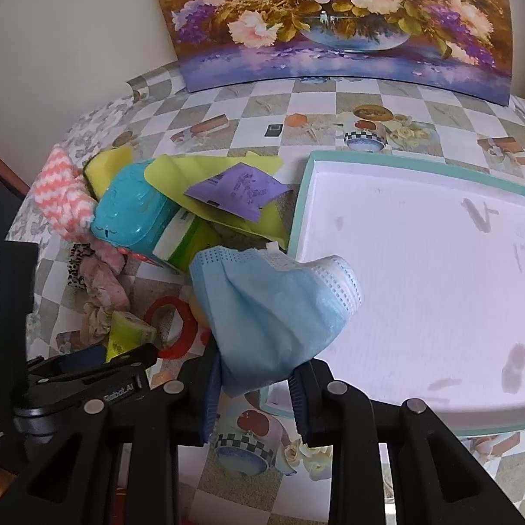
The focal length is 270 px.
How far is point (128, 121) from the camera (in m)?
0.45
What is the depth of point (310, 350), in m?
0.10
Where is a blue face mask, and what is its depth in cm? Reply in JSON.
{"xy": [272, 313], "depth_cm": 10.3}
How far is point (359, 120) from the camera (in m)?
0.28
